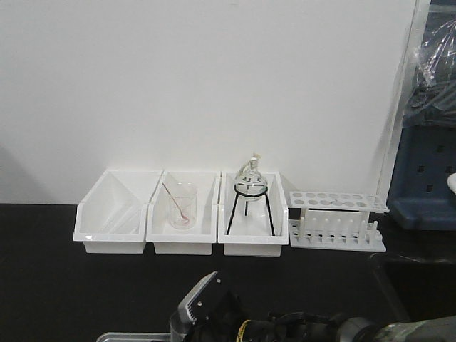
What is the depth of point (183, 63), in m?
0.838
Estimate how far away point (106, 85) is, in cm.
87.3
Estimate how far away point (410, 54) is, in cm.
78.8
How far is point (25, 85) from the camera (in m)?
0.873
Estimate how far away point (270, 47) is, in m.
0.817
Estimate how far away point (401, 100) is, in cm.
84.1
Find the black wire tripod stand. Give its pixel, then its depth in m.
(265, 194), 0.959 m
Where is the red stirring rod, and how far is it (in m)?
(185, 217), 0.921 m
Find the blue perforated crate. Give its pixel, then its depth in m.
(421, 197), 0.930 m
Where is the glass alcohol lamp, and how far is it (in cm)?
(249, 187), 83.2 cm
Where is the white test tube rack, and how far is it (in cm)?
(332, 220), 86.4 cm
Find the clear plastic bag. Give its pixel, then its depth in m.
(432, 102), 0.762 m
